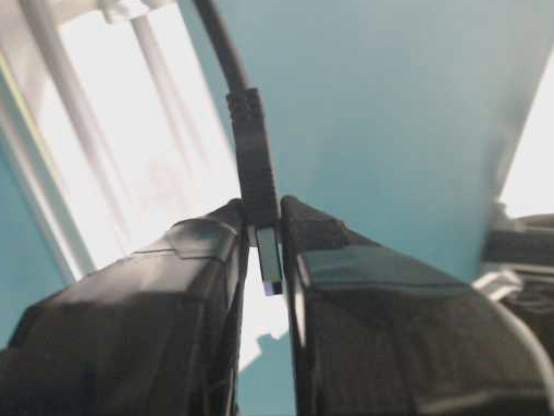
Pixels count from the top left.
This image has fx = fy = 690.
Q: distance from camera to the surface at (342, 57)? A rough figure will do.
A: That's 31 cm.
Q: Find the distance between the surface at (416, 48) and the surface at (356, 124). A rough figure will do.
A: It's about 6 cm.
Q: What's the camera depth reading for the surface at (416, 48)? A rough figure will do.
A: Roughly 35 cm.
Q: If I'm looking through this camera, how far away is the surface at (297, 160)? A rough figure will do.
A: About 29 cm from the camera.
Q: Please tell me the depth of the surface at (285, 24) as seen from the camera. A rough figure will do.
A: Depth: 29 cm.
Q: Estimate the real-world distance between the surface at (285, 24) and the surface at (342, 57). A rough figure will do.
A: Roughly 4 cm.
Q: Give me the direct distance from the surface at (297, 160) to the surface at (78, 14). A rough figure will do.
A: Looks like 13 cm.
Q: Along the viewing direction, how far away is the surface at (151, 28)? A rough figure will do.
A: Its depth is about 21 cm.
